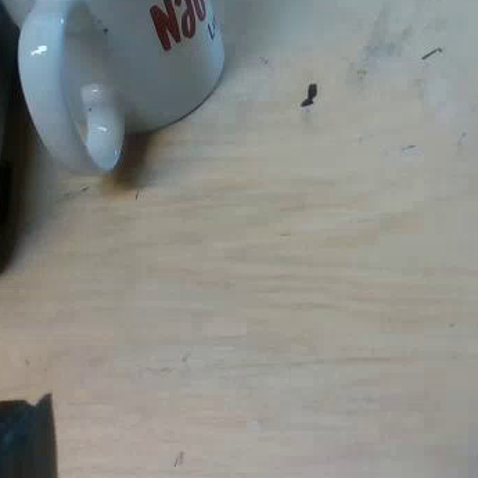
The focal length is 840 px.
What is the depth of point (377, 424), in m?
0.281
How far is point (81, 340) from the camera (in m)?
0.321
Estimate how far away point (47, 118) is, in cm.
30.4
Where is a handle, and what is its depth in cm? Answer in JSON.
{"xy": [82, 133], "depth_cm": 33.5}
